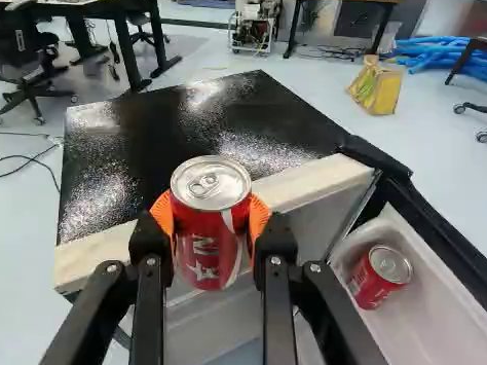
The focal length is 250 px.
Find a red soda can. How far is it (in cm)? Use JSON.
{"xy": [210, 186], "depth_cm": 17.1}
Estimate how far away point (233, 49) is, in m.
3.057
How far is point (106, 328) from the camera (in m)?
0.110
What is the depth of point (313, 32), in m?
3.073
